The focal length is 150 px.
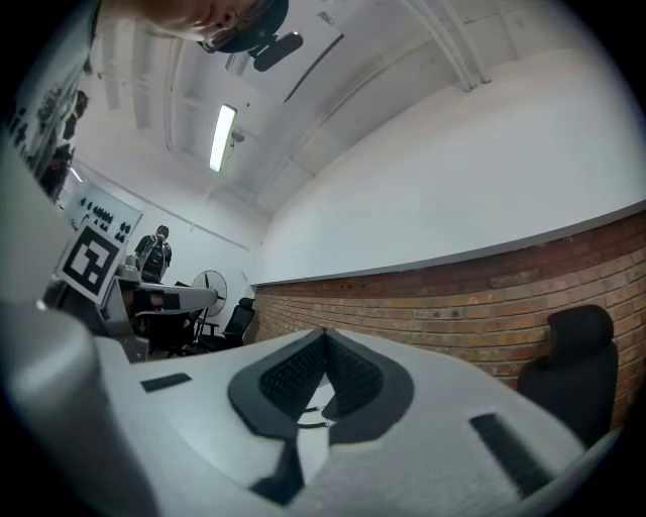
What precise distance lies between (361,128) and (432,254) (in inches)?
66.87

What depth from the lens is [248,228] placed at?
320.2 cm

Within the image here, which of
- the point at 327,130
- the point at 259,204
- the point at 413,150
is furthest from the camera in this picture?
the point at 259,204

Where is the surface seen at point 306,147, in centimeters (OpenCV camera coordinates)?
(-24.1, -147.8, 183.1)

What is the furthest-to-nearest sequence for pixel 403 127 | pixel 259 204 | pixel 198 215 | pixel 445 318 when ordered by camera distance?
pixel 259 204 → pixel 198 215 → pixel 403 127 → pixel 445 318

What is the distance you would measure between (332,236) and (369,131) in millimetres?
1383

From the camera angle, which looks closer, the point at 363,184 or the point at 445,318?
the point at 445,318

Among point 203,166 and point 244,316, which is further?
point 203,166

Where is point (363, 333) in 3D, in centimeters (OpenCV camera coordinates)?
(23.8, 46.7, 83.4)

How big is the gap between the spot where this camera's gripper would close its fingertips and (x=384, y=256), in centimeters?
75.3

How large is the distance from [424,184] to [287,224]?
200.5cm

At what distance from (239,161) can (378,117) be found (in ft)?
7.418

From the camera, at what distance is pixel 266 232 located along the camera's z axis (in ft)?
10.992

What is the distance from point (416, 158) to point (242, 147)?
8.032 feet

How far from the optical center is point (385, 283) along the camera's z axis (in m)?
0.868

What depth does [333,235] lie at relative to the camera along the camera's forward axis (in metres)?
1.228

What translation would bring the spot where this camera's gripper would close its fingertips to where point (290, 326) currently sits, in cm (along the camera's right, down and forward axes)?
(-33.6, 67.3, 134.3)

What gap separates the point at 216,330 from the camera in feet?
7.472

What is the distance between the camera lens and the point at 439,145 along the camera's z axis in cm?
70.4

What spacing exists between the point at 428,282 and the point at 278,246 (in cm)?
203.0

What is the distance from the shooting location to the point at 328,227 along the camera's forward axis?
1.341 meters

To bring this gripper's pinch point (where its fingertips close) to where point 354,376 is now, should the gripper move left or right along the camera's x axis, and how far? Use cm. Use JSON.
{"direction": "right", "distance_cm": 2.5}

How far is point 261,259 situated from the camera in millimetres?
2771

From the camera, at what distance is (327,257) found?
1.180 metres

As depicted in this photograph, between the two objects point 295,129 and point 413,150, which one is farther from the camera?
point 295,129

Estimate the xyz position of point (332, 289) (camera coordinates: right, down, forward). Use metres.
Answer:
(0.070, 0.273, 1.206)

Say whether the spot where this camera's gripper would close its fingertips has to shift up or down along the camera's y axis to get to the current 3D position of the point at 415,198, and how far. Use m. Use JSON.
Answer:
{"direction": "up", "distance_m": 0.373}
